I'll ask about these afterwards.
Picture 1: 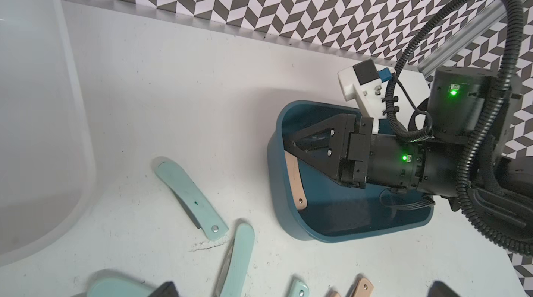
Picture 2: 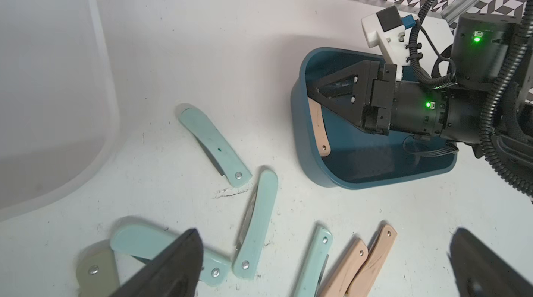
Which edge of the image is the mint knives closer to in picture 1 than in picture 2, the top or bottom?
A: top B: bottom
B
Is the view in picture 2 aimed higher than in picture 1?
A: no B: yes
A
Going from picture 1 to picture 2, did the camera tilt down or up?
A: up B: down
B
